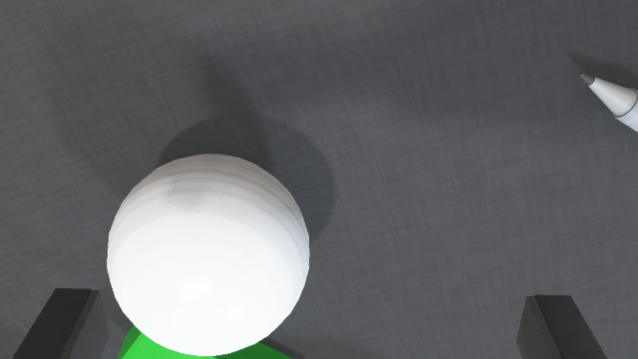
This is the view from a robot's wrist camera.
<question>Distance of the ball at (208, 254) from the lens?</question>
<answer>Around 15.6 cm.</answer>
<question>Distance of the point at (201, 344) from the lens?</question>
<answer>Around 16.5 cm.</answer>
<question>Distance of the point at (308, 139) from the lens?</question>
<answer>Around 19.6 cm.</answer>
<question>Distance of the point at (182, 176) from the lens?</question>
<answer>Around 16.6 cm.</answer>
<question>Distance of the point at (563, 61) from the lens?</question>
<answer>Around 18.2 cm.</answer>
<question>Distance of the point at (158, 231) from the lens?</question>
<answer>Around 15.8 cm.</answer>
